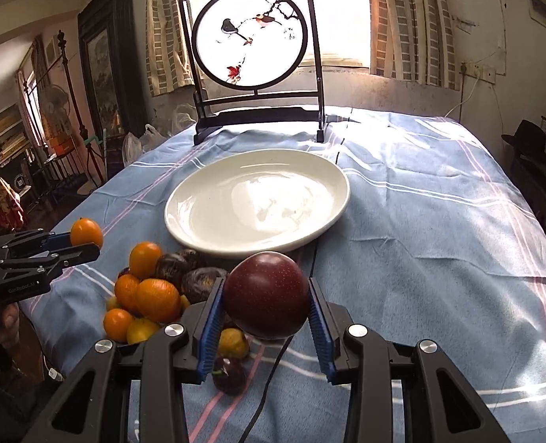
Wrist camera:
The spot at (x=457, y=262): more than 10 cm from the lens or not?
Yes.

Give an estimate of the distance between the spot at (x=289, y=71) and the spot at (x=457, y=262).
55.5 cm.

Which is further into the scene, the spot at (x=289, y=71) or the spot at (x=115, y=73)?
The spot at (x=115, y=73).

